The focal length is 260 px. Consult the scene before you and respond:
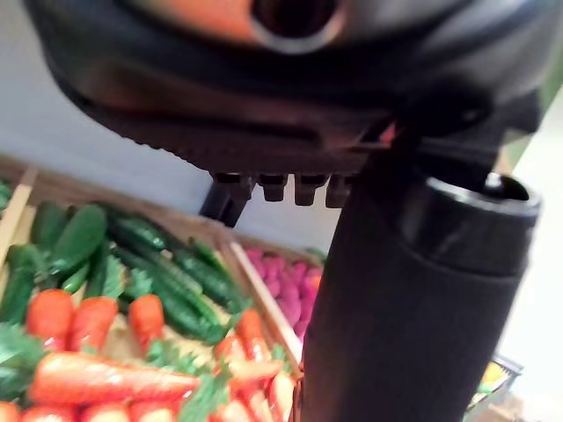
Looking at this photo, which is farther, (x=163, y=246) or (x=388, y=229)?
(x=163, y=246)

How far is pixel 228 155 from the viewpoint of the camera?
0.066 meters

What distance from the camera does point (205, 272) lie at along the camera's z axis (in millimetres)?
502

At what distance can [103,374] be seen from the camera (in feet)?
0.823

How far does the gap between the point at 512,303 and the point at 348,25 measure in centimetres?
5.8

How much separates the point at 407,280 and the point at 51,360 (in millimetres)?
317

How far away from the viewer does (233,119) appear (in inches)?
2.02

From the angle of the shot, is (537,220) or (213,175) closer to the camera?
(537,220)

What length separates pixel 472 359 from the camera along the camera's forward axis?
0.053 m

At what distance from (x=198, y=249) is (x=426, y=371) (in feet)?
1.786

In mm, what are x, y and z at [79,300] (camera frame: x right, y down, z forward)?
(-264, 93, 325)

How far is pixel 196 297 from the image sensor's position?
1.410ft

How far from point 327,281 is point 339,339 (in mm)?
14

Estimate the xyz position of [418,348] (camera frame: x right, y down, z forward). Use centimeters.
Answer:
(2.5, 2.5, 5.3)

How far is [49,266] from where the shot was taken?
0.325 meters

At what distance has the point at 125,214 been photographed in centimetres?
50.8

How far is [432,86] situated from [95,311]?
1.281 ft

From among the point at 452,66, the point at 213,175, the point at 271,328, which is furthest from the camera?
the point at 271,328

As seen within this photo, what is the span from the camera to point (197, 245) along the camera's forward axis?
558mm

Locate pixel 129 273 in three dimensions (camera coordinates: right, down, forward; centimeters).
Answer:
(-24.8, 7.4, 40.2)

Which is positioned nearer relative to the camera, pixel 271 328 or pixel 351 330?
pixel 351 330

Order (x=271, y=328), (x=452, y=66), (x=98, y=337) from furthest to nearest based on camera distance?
1. (x=271, y=328)
2. (x=98, y=337)
3. (x=452, y=66)

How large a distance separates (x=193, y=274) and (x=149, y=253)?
82mm
